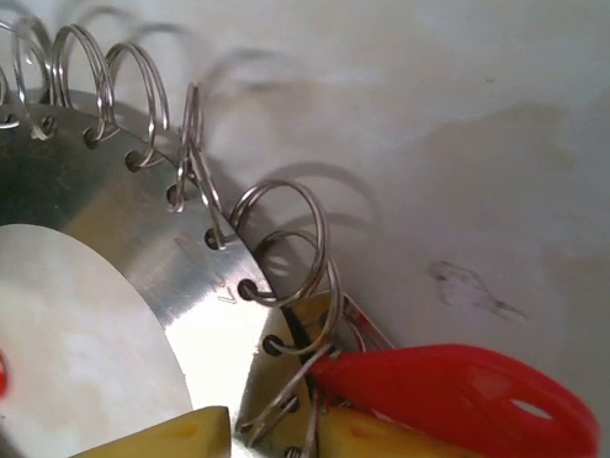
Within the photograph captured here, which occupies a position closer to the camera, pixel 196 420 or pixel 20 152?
pixel 196 420

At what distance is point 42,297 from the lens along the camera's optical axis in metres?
0.12

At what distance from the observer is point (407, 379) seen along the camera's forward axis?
77mm

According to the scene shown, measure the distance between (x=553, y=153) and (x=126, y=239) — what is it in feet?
0.26

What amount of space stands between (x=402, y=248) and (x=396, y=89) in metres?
0.03

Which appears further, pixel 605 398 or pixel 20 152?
pixel 20 152

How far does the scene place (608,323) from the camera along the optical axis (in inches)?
3.00

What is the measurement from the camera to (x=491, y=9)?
7.4cm

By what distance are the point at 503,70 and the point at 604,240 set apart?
1.16 inches

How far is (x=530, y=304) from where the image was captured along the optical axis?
80 millimetres

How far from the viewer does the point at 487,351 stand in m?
0.07

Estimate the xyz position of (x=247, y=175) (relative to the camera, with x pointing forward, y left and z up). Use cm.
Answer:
(9.2, 1.1, 1.0)

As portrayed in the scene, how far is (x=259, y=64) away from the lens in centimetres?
8.7

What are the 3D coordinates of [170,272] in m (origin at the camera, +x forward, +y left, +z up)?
(0.096, 0.027, -0.009)

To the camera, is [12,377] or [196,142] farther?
[12,377]

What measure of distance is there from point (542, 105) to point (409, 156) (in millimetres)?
20

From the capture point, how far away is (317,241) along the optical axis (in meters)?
0.09

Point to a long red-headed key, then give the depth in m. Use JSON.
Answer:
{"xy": [457, 395], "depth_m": 0.073}
